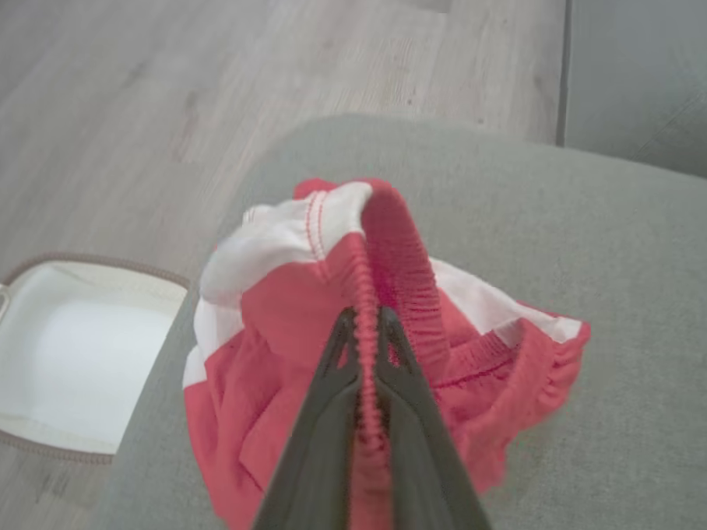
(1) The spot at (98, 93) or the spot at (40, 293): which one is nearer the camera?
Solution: The spot at (40, 293).
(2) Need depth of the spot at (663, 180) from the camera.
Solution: 30.7 centimetres.
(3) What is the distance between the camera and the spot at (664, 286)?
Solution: 25.2 centimetres.
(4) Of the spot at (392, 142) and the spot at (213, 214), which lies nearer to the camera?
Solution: The spot at (392, 142).
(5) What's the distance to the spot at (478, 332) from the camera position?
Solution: 21.2 centimetres.
